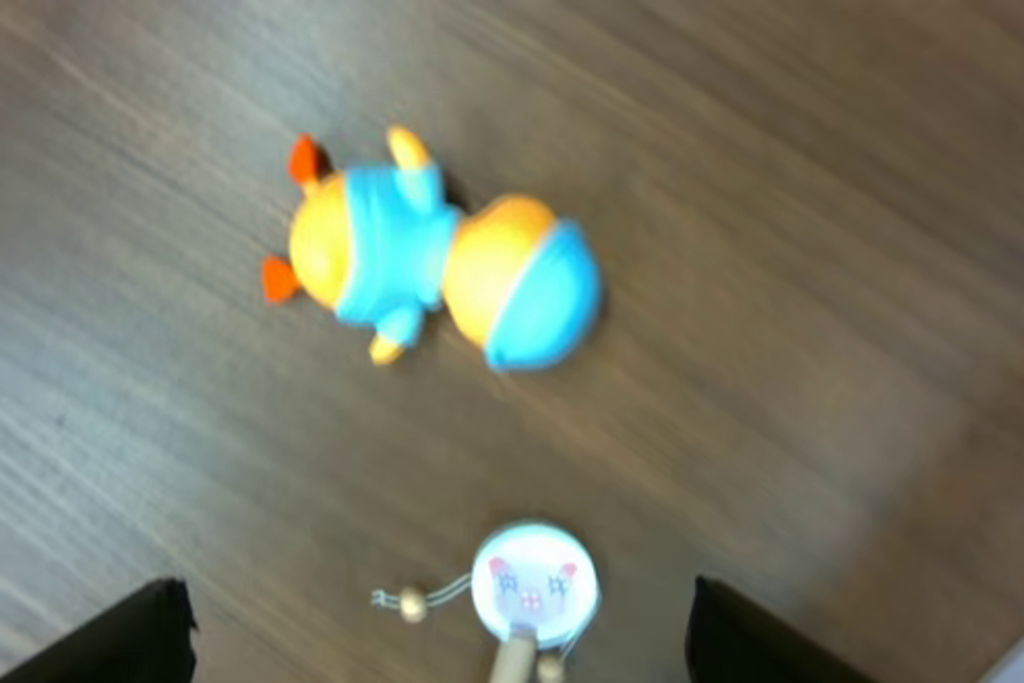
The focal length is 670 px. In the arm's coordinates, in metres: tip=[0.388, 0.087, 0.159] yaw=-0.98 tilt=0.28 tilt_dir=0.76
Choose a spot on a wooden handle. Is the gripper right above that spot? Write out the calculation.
Wooden handle: pixel (514, 663)
Going straight down, the gripper lands at: (464, 383)
Error right in the picture ~ 0.022 m
Error up in the picture ~ -0.113 m
Picture right, in the arm's axes = (cos(yaw), sin(yaw)) = (cos(-0.98), sin(-0.98)) = (0.557, -0.830)
Picture up, in the arm's axes = (-sin(yaw), cos(yaw)) = (0.830, 0.557)
Move = error right * picture right + error up * picture up = 0.022 * (0.557, -0.830) + (-0.113) * (0.830, 0.557) = (-0.082, -0.081) m
Target = tip + move = (0.388, 0.087) + (-0.082, -0.081) = (0.306, 0.006) m
Distance to move = sqrt((-0.082)**2 + (-0.081)**2) = 0.115 m
Lined up (within 0.02 m)? 0.115 >= 0.02, so no
